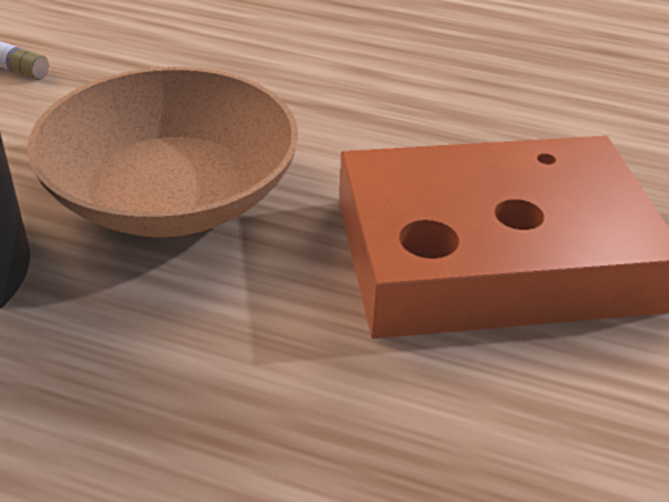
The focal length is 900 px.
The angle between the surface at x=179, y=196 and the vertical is 90 degrees.
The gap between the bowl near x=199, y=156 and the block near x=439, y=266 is 1.6cm.
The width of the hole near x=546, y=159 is 0.7cm.
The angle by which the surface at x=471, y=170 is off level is 0 degrees.
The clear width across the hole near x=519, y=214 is 1.6cm.
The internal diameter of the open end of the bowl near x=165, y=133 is 8.6cm.
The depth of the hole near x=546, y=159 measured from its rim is 0.3cm.
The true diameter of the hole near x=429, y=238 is 1.9cm.
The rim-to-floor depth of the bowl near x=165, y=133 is 2.0cm.
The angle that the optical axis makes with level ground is 41 degrees.
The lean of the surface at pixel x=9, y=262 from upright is 0 degrees.
